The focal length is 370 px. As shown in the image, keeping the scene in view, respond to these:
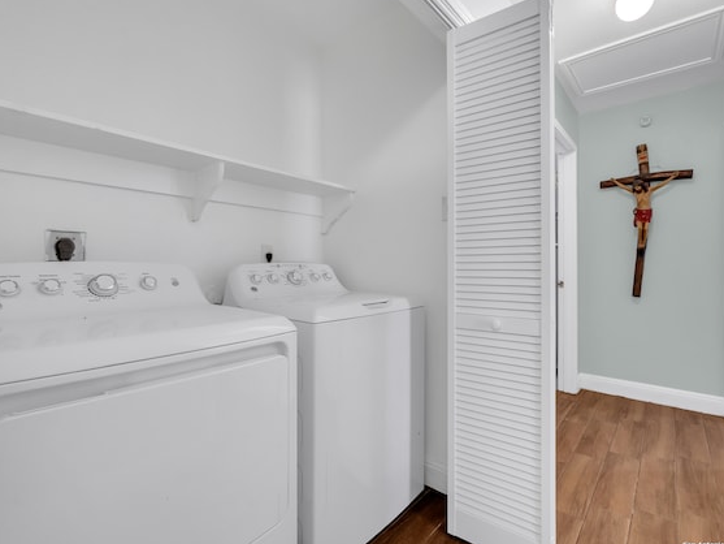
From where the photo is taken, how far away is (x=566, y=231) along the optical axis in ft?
9.73

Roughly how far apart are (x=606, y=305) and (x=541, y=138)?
7.50 feet

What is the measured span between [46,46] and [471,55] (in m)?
1.53

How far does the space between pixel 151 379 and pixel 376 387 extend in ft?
2.74

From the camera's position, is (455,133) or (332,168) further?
(332,168)

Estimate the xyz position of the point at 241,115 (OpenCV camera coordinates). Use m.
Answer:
(-0.61, -0.79, 1.92)

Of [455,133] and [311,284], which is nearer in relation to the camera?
[455,133]

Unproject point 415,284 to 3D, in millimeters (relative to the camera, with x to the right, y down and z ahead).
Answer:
(273, 62, 1877)

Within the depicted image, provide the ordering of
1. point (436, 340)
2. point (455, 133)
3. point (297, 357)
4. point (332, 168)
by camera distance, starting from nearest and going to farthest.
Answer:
point (297, 357), point (455, 133), point (436, 340), point (332, 168)

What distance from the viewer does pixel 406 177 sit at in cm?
192

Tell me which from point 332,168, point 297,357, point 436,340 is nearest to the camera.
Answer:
point 297,357

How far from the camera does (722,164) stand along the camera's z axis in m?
2.48

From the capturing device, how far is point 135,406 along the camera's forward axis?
33.1 inches

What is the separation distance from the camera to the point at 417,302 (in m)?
1.85

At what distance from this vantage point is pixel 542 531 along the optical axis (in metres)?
1.29

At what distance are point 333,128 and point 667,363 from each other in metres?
2.95

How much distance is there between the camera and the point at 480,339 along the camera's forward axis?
1.45 metres

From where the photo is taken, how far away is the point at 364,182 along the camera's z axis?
2088mm

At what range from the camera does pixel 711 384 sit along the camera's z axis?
8.36 feet

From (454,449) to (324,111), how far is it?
1.97 meters

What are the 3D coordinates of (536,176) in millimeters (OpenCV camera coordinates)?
(623, -340, 1304)

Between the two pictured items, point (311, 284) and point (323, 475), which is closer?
point (323, 475)

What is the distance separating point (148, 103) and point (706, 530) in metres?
2.86
